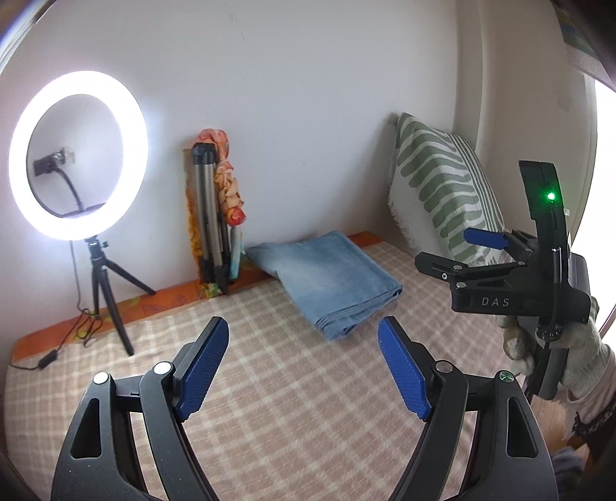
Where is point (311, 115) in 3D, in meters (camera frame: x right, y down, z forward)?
(0.016, -0.321, 0.468)

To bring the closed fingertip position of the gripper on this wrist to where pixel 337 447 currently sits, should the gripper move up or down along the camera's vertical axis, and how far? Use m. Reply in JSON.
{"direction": "down", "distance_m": 0.209}

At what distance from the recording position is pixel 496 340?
36.9 centimetres

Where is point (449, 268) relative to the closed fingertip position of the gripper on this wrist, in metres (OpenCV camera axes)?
(0.104, -0.026, 0.016)

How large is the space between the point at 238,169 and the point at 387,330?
43.3 cm

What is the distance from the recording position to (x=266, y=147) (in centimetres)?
45.1

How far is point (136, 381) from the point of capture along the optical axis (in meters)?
0.061

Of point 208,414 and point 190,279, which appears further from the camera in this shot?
point 190,279

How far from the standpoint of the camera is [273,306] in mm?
459

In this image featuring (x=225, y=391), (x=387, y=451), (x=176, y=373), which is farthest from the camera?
(x=225, y=391)

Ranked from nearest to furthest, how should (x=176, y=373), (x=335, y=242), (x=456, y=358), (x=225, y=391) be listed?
(x=176, y=373) < (x=225, y=391) < (x=456, y=358) < (x=335, y=242)

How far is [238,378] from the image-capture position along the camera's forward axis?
1.033 feet

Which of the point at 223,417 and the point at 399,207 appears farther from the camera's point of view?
the point at 399,207

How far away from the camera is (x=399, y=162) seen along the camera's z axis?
65.1 cm

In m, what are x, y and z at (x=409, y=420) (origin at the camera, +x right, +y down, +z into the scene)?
(0.150, 0.234, 0.255)

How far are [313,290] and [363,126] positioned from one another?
1.520ft

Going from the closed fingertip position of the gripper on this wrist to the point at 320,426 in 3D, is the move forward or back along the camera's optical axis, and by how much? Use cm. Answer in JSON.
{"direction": "forward", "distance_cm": 12.6}

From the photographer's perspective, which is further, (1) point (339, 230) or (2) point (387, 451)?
(1) point (339, 230)

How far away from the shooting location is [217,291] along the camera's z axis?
45.2cm

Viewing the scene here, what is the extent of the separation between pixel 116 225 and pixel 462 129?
1349 mm

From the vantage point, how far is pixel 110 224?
0.267m

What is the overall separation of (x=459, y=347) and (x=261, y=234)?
49.6 cm

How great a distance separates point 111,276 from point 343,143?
2.042 ft

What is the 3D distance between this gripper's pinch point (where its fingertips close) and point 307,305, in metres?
0.267

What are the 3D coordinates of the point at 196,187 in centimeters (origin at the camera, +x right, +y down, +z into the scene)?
(-19.2, -12.3, 37.7)

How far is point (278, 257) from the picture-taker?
1.632 ft

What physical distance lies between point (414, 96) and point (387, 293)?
690 mm
